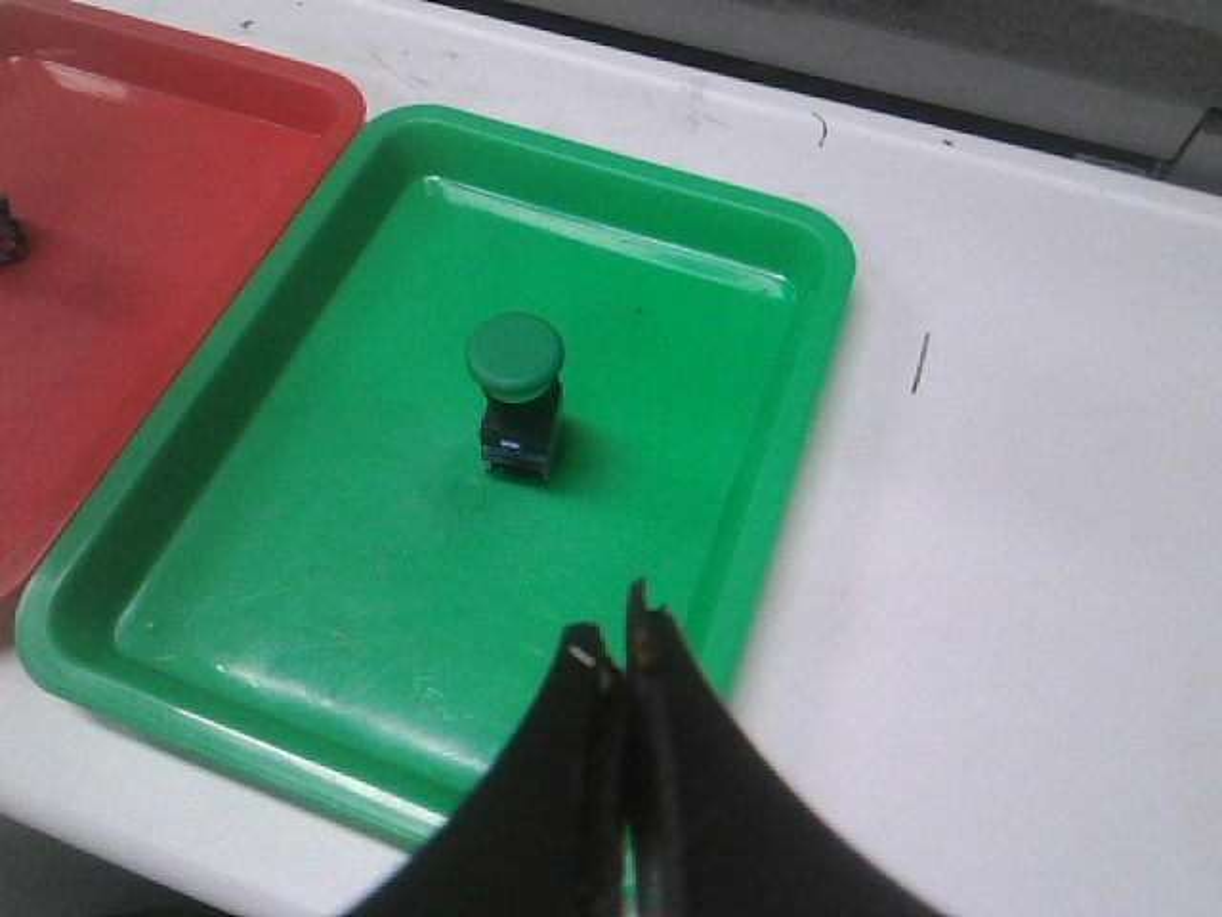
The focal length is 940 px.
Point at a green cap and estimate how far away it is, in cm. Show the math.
Pixel: (516, 352)
Edges: (483, 387), (546, 323)
Size in the image = √((546 − 483)² + (387 − 323)²) = 90 px
True size ≈ 3.5 cm
Depth = focal length × true size ÷ size in the image = 940 × 3.5 ÷ 90 = 36.6 cm
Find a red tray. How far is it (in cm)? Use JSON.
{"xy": [163, 151], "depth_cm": 50.7}
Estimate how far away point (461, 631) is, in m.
0.37
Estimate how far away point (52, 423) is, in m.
0.42
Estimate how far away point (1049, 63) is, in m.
0.47
